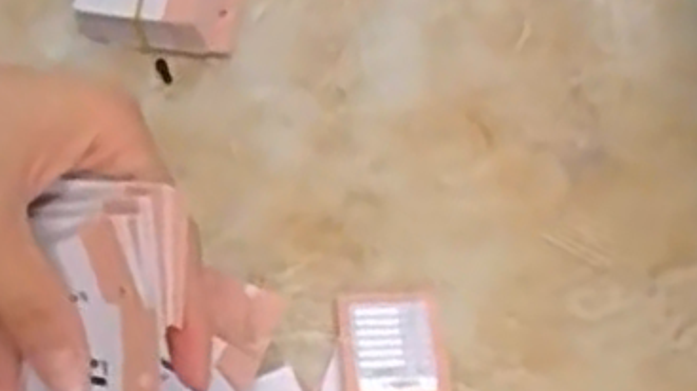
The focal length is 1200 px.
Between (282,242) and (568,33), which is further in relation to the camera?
(568,33)

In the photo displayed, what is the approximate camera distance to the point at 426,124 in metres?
0.48

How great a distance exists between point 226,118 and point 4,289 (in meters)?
0.17

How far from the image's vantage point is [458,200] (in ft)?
1.54

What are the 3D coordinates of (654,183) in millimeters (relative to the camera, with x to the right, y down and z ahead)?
(120, -5, 477)

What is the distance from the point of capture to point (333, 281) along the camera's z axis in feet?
1.48

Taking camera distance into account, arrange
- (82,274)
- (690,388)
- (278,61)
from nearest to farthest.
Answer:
1. (82,274)
2. (690,388)
3. (278,61)

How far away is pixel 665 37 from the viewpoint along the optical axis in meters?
0.51

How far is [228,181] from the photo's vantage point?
1.528ft

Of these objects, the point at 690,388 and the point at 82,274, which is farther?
the point at 690,388

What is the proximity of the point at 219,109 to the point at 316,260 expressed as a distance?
0.248 feet

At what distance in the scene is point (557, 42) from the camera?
1.662 feet

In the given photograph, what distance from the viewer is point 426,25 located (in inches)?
19.91

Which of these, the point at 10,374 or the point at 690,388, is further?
the point at 690,388

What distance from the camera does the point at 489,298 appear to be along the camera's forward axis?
1.481 ft

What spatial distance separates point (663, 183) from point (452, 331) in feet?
0.35

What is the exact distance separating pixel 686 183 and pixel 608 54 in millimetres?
65

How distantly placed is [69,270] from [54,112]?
0.145ft

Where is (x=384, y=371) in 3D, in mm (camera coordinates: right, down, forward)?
(13, 62, 430)

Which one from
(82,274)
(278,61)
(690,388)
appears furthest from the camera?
(278,61)

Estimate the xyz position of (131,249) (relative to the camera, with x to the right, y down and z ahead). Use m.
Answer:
(-0.059, 0.015, 0.325)

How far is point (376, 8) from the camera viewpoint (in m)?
0.51

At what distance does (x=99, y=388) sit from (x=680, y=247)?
23.9cm
